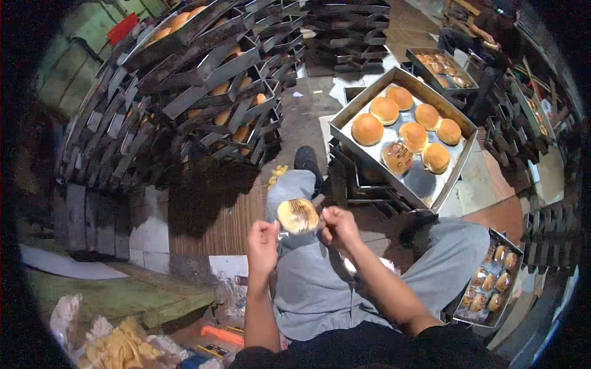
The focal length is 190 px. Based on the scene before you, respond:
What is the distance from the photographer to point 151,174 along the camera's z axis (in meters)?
1.108

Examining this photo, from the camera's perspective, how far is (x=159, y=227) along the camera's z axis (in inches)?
43.33

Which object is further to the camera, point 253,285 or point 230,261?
point 230,261

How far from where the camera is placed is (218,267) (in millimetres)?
970

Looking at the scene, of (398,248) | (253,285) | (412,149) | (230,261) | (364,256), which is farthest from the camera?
(230,261)

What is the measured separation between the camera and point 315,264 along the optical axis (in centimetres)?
47.4

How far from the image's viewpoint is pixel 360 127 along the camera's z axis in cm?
54.4

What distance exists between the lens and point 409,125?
1.726ft

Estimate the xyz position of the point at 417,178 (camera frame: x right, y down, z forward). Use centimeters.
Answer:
(36.6, -2.3, 52.6)

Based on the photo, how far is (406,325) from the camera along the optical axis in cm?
28.0

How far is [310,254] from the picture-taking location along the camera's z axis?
475 mm

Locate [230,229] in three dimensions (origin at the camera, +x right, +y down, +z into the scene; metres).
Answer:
(-0.428, 0.256, 1.039)

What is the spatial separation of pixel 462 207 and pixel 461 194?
0.266 feet

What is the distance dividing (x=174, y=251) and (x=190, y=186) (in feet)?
1.560

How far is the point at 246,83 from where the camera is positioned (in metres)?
0.669

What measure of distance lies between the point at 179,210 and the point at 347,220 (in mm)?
1178

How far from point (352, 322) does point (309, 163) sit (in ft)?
2.716

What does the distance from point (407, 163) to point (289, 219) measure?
369 millimetres

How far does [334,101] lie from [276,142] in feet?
1.527

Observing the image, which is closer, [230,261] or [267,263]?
[267,263]

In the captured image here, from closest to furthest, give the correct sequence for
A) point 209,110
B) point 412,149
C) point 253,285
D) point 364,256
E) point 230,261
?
point 253,285 → point 364,256 → point 412,149 → point 209,110 → point 230,261

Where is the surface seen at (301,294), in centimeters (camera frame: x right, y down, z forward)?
(-0.5, 29.2, 44.8)
